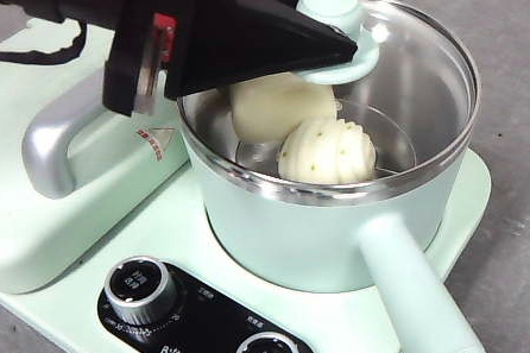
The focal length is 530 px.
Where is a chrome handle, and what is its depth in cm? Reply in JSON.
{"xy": [50, 133], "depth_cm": 27.9}
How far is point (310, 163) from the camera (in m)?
0.281
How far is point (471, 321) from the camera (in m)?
0.359
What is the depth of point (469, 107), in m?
0.273
